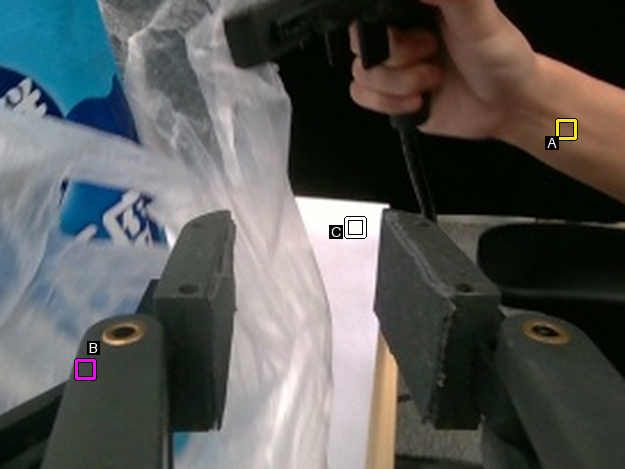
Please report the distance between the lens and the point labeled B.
~0.064 m
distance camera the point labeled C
~0.469 m
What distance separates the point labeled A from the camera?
~0.317 m
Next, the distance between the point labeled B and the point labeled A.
~0.324 m
